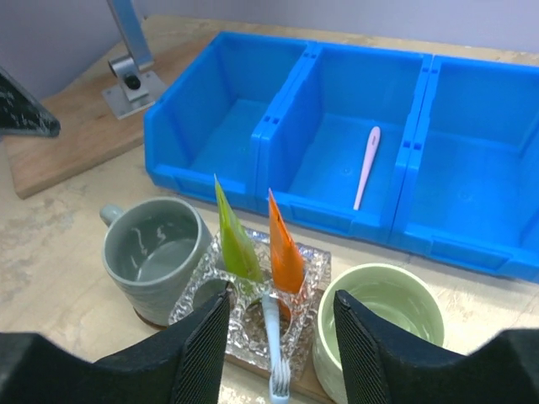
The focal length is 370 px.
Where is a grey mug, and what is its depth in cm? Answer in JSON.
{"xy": [152, 249], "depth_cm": 39.1}
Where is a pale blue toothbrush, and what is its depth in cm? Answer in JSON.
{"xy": [272, 336], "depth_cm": 25.6}
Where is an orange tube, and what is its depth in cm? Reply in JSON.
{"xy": [285, 249], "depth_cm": 24.5}
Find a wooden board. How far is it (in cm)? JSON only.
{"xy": [76, 138], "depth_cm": 57.3}
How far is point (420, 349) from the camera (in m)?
0.08
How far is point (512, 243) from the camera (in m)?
0.41
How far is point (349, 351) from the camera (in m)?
0.11
